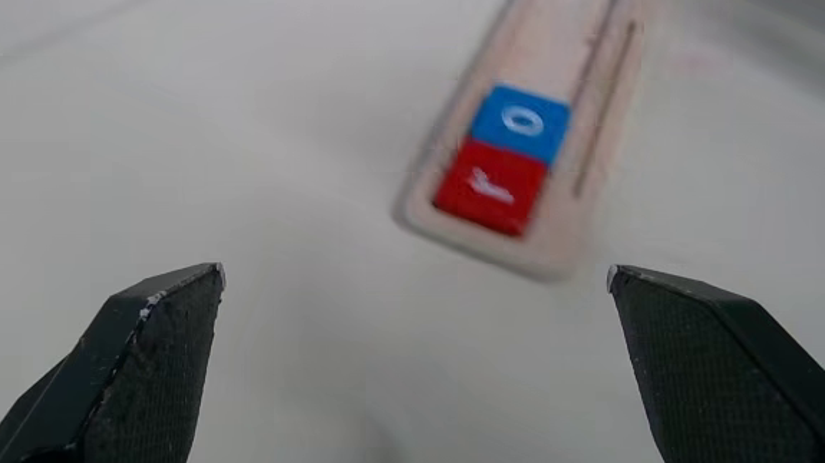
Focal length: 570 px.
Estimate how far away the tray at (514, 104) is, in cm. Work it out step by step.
Actual size ≈ 6.0 cm
Endpoints: (460, 84), (614, 143)
Size in the image = sqrt((614 - 460)^2 + (143 - 84)^2) = 165 px
Distance from the camera = focal length * actual size / size in the image = 570 * 6.0 / 165 = 20.7 cm
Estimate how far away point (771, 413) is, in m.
0.062
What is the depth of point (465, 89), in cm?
21.4
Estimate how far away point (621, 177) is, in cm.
19.4
